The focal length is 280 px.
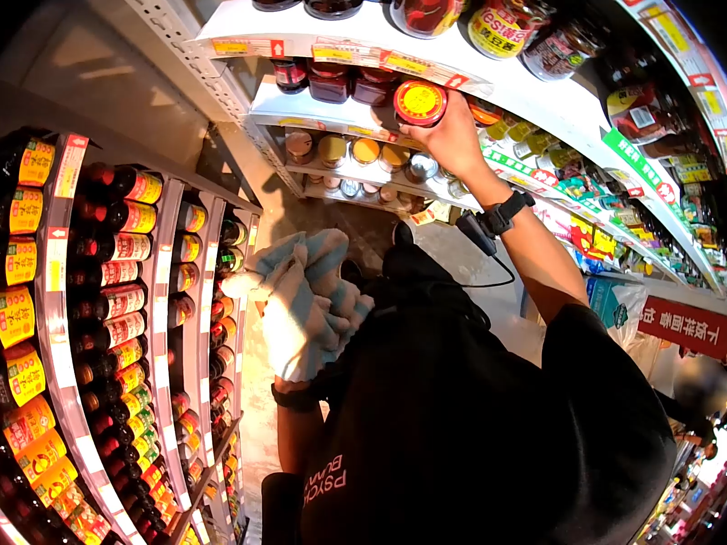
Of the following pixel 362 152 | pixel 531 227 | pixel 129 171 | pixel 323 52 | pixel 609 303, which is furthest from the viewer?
pixel 609 303

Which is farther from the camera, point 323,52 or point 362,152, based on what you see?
point 362,152

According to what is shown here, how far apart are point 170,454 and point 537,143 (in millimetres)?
1254

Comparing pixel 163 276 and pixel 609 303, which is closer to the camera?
pixel 163 276

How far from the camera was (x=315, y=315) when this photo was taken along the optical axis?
33.3 cm

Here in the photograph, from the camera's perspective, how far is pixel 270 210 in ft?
4.318

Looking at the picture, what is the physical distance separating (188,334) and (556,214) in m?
1.390

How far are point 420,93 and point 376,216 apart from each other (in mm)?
1010

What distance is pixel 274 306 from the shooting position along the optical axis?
0.316m

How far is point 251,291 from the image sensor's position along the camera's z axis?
12.86 inches

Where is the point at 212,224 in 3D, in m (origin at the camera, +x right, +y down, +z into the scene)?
(-0.492, -0.164, 0.815)

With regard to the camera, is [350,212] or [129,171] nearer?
[129,171]

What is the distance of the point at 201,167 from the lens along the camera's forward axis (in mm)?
1227

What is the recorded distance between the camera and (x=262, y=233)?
1.312m

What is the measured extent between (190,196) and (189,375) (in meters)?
0.644

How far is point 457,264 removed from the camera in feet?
4.770

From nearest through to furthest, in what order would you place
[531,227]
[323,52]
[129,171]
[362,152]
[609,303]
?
[323,52]
[531,227]
[129,171]
[362,152]
[609,303]

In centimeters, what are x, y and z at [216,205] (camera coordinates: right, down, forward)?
(-47.9, -22.7, 81.2)

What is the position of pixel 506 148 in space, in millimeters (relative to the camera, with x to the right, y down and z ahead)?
(294, -259, 480)

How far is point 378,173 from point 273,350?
0.657 metres

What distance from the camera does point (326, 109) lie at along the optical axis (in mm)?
459

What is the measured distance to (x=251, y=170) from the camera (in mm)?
1316

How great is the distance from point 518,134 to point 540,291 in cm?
32.2
